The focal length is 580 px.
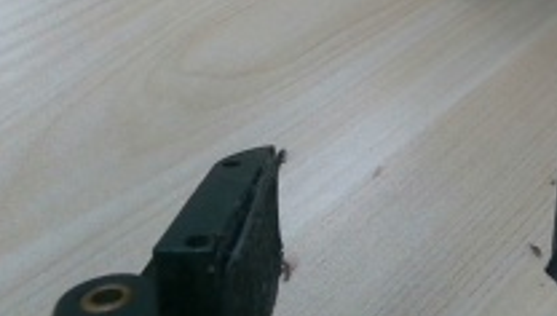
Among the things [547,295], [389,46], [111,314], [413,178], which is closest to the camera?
[111,314]

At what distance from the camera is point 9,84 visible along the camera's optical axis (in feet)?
0.647

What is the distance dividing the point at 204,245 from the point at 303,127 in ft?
0.374

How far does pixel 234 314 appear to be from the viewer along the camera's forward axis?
77mm

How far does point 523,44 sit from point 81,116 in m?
0.151

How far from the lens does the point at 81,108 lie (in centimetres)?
19.2

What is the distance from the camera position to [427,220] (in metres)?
0.168

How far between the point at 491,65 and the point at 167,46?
0.111 meters

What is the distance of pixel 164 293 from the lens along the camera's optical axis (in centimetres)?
7.4

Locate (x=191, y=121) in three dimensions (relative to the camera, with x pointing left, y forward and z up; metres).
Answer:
(0.026, 0.188, 0.011)

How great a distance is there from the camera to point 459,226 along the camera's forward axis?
16.7cm

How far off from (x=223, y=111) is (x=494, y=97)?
0.090 metres

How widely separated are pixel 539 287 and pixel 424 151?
5.3 cm

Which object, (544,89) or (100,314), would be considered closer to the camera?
(100,314)

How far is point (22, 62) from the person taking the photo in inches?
7.92

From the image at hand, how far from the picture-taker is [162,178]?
0.179m

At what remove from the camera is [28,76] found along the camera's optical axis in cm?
19.9

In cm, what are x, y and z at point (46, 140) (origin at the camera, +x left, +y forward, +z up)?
(6.8, 18.7, 0.5)

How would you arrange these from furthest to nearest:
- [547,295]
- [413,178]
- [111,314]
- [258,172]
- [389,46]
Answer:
[389,46]
[413,178]
[547,295]
[258,172]
[111,314]

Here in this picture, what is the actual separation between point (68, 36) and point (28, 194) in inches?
2.29

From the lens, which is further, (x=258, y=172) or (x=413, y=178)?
(x=413, y=178)

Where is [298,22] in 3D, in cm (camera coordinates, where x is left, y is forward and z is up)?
(-0.8, 20.7, 4.8)

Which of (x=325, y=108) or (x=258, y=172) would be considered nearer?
(x=258, y=172)
